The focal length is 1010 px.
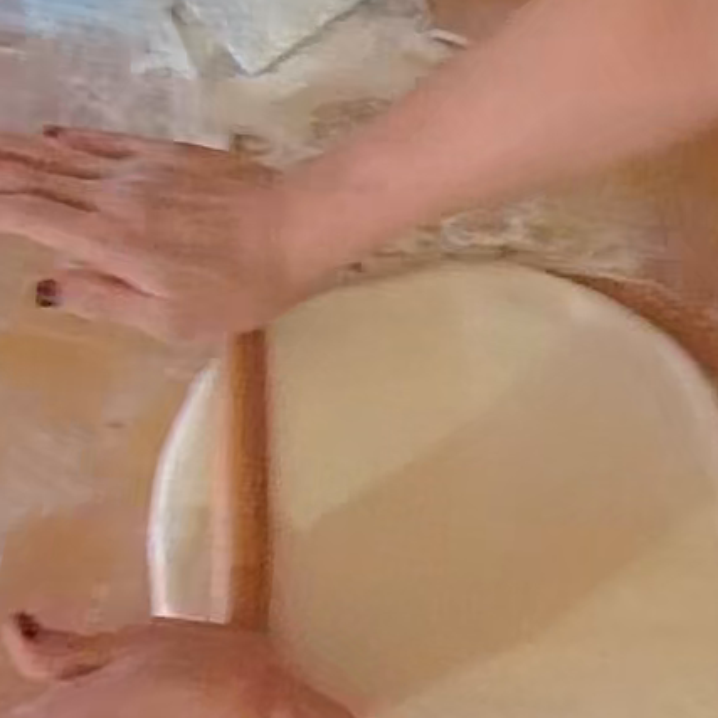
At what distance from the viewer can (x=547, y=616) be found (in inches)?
19.55

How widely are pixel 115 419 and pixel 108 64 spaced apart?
0.193 m

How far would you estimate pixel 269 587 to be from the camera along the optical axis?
0.487 m

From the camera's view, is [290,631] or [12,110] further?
[12,110]

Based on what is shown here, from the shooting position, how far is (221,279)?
463mm

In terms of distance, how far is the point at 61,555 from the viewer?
1.679ft

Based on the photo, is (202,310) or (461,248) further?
(461,248)

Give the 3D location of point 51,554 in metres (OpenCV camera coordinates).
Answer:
(-0.145, 0.090, 0.512)

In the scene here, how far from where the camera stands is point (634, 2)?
332 mm

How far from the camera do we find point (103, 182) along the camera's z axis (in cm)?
48.5

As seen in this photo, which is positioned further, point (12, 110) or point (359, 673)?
point (12, 110)

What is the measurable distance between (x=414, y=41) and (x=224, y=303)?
0.642 feet

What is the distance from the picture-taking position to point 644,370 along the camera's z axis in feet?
1.689

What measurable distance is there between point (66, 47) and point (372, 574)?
32.5 centimetres

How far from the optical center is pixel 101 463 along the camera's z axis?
0.522 m

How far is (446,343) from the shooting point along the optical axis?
0.518 meters

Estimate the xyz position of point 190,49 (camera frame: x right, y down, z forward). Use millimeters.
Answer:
(-93, -171, 550)

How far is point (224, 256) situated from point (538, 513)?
19.8 cm

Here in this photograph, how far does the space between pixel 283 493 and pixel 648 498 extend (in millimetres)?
179

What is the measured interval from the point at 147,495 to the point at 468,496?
157 millimetres

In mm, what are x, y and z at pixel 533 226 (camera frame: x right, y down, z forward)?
(93, -70, 530)
